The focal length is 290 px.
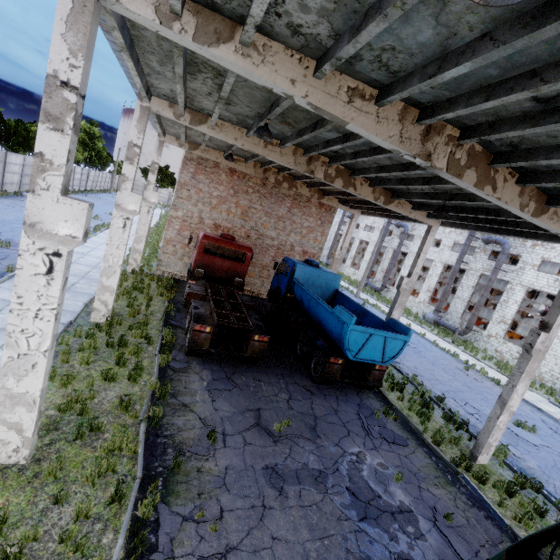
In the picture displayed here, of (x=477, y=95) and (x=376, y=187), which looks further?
(x=376, y=187)

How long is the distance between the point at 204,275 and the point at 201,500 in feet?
35.6

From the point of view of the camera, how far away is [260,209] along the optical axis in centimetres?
1897

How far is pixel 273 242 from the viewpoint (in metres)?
19.9

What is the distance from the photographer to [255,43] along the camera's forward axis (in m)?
4.46

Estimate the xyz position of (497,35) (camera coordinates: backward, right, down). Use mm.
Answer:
(-3221, 2424, -2731)

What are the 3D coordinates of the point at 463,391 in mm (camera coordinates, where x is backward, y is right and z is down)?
(-15918, 10006, 6043)

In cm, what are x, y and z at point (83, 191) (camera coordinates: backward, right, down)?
(-4541, -3090, -1395)

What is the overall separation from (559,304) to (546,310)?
5734 centimetres

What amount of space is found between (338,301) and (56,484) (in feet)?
42.2

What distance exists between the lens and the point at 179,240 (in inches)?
710

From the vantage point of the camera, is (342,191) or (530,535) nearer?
(530,535)

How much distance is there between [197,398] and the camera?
8.45 metres

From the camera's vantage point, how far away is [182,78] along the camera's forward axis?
635 cm

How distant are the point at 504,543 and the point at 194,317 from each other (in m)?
10.3

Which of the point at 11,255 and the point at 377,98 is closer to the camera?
the point at 377,98

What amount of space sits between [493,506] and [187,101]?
48.5 feet

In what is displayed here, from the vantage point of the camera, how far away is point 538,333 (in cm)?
886

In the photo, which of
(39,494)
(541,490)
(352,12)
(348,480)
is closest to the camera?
(352,12)

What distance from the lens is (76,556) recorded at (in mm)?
4305

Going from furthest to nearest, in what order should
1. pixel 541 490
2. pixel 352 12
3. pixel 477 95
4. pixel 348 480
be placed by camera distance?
pixel 541 490, pixel 348 480, pixel 477 95, pixel 352 12

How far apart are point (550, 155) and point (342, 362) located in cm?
820

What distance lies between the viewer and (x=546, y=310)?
51188 mm
